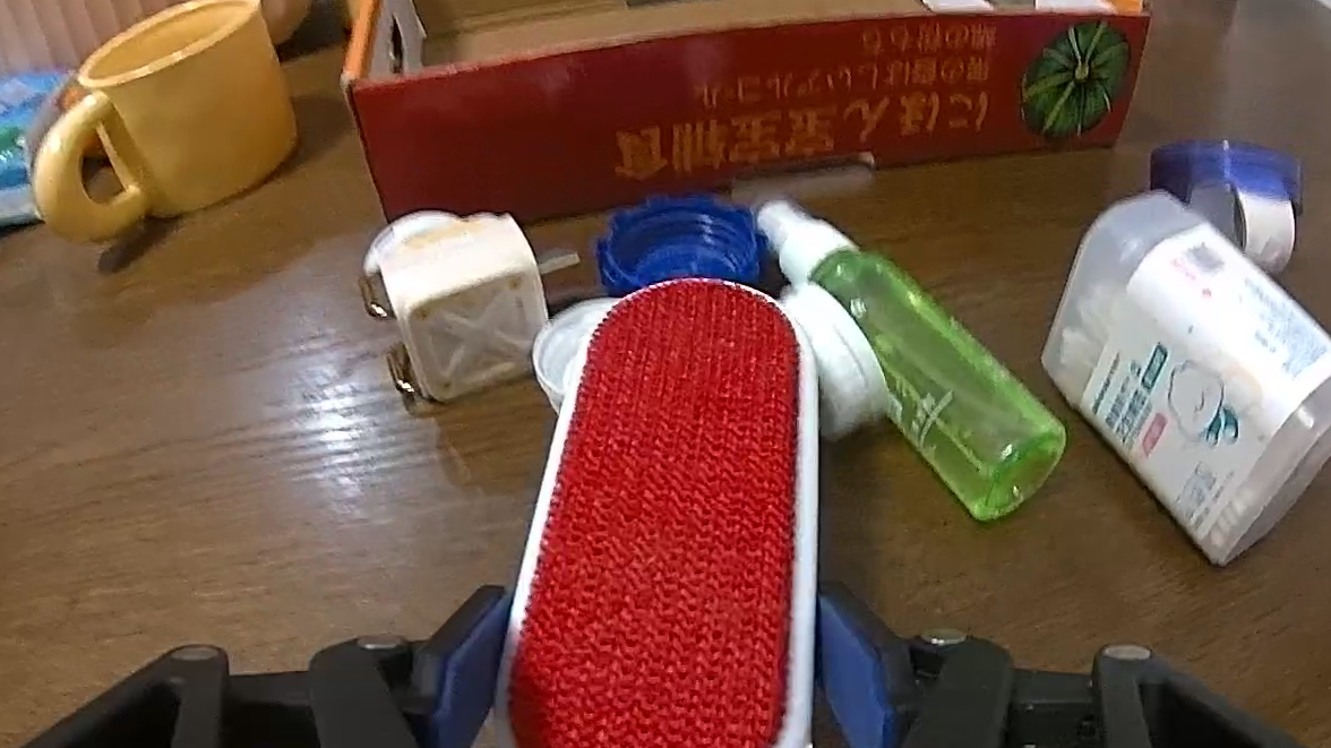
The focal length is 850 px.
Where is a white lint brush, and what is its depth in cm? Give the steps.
Pixel: (669, 546)
Opposite edges: (525, 551), (817, 563)
Size in the image = √((817 - 525)² + (563 - 551)²) = 292 px
True size ≈ 5.1 cm
Depth = focal length × true size / size in the image = 850 × 5.1 / 292 = 14.8 cm
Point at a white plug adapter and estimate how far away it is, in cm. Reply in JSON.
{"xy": [454, 308], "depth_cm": 23.1}
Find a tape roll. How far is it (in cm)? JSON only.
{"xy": [1235, 195], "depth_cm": 24.9}
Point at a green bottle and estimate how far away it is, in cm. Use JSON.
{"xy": [929, 364], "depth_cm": 21.3}
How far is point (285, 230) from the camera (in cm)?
32.7
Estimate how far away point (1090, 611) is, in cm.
19.0
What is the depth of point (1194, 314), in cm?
17.6
